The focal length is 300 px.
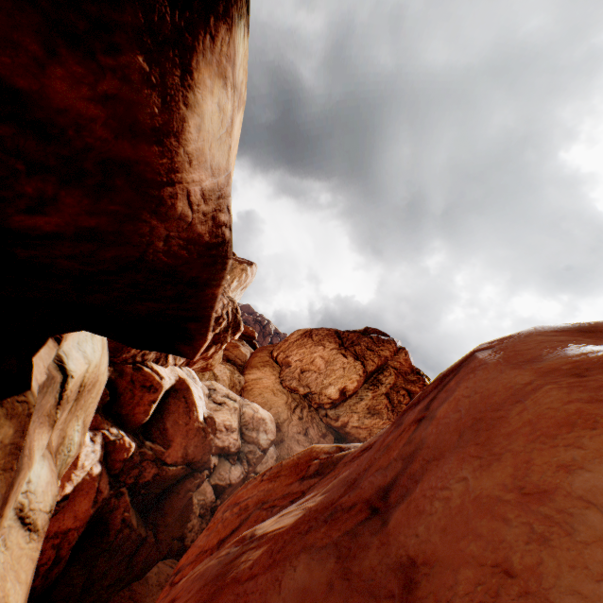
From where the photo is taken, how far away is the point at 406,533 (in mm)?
2377

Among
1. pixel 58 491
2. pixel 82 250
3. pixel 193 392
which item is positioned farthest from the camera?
pixel 193 392

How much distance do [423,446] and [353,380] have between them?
31.7 metres

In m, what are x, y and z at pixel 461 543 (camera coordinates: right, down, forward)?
(0.94, 1.43, 1.77)

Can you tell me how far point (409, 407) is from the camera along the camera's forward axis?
5.54 metres

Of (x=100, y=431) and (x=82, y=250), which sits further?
(x=100, y=431)

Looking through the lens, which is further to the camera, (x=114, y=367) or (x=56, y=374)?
(x=114, y=367)

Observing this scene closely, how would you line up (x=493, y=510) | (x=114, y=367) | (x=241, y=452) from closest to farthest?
(x=493, y=510), (x=114, y=367), (x=241, y=452)

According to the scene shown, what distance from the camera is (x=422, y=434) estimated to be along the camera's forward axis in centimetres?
380

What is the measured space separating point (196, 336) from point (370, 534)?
2533 mm

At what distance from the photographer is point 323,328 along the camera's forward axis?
4405 cm

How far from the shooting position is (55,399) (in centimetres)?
373

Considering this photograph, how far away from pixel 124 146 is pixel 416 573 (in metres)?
2.86

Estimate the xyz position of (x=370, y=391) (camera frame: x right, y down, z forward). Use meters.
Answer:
(8.16, 10.66, 35.48)

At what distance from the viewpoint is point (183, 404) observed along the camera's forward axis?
19.1 meters

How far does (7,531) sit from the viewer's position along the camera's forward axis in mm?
2961

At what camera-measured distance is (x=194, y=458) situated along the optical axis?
18327 millimetres

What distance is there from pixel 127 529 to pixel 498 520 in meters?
20.6

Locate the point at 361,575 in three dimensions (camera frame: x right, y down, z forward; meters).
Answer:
(0.46, 2.10, 2.31)

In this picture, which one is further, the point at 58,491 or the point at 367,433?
the point at 367,433

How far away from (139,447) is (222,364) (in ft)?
79.6

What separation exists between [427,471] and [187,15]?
3794 mm

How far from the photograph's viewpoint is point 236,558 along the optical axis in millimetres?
3834
